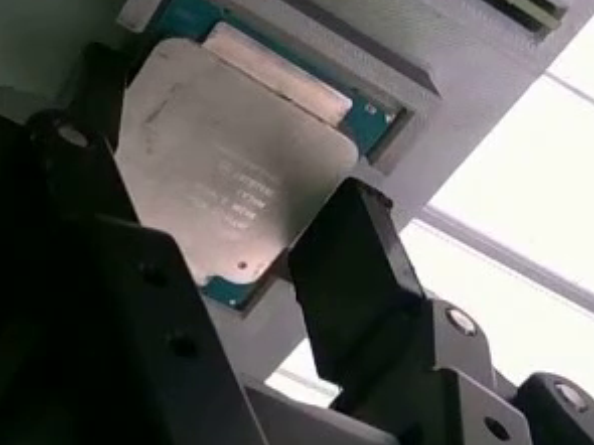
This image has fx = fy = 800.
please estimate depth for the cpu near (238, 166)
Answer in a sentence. It's roughly 15 centimeters from the lens.
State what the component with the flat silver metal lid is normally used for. Processing instructions in a computer
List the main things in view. Black gripper fingers, a processor, a pale grey holder, bright white areas
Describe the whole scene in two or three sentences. A black robotic gripper with jointed fingers is close to a computer processor with a silver metal lid and a blue-green circuit board edge. The processor sits in a pale grey recessed holder. Bright white areas crossed by grey strips fill the right side of the view.
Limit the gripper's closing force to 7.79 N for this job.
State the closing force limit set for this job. The closing force limit is 7.79 N.
